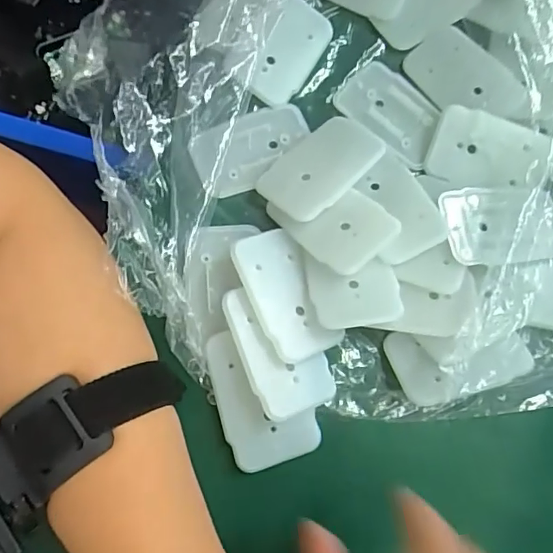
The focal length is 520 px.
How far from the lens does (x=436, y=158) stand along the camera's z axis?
0.960ft

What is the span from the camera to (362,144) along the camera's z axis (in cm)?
28.3

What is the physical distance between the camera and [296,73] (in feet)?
1.00

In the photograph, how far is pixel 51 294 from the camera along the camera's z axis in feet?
0.70

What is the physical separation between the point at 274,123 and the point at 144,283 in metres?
0.13

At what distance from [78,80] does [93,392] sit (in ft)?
0.49

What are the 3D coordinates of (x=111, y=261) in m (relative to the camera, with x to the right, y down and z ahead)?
(-0.073, -0.007, 0.229)

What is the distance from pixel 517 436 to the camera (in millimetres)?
266

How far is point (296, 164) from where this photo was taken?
0.28 meters

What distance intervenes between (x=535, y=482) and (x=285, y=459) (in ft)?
0.43

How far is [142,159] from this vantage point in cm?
25.9

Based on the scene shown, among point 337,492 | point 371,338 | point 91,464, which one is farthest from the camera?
point 371,338

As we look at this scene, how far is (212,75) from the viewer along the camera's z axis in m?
0.26

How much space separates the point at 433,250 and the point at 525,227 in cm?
4.5

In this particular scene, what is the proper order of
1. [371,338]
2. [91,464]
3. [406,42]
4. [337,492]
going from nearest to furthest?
[91,464], [337,492], [371,338], [406,42]

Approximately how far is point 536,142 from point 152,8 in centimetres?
22.0

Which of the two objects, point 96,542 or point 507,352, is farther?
point 507,352

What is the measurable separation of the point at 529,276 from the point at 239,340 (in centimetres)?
14.8

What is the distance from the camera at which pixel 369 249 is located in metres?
0.26

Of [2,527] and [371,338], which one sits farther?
[371,338]

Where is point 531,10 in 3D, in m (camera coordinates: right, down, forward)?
(0.146, -0.152, 0.295)

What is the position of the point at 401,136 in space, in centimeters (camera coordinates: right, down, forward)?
(7.2, -8.1, 29.9)
